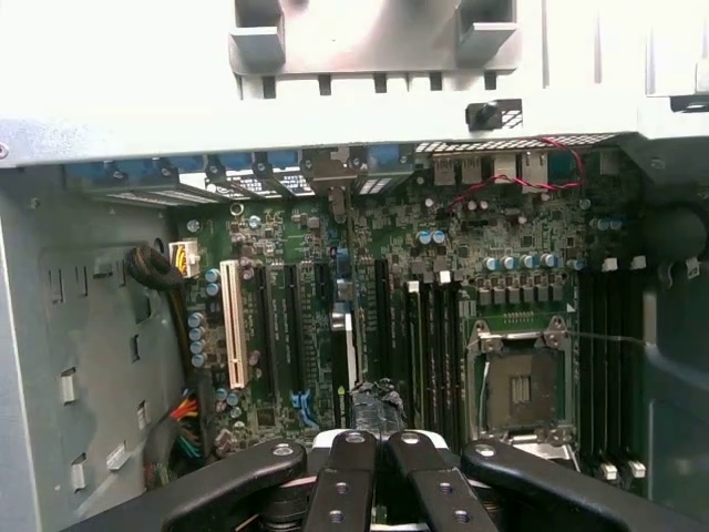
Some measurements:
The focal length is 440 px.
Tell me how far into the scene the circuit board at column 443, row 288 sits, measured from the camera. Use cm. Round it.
30

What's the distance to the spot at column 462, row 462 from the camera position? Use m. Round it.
0.10

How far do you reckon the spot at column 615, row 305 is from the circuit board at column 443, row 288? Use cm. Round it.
13

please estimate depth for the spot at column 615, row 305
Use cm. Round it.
31

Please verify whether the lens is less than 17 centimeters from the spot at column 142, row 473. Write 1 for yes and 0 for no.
0

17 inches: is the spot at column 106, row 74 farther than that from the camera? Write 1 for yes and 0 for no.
0

